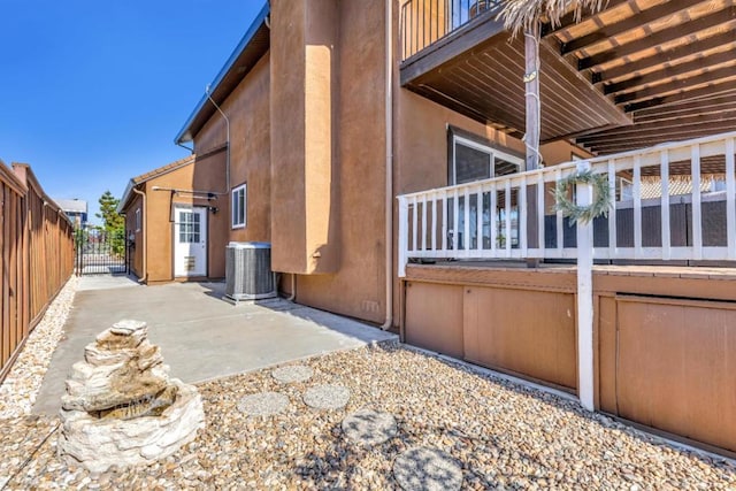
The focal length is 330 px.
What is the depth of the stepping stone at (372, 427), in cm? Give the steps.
Edges: (341, 427), (397, 427)
Physical size ≈ 40.1 cm
Size in pixels = 397 - 341 = 56 px
Distance from the camera = focal length × physical size / size in pixels = 330 × 40.1 / 56 = 236.3 cm
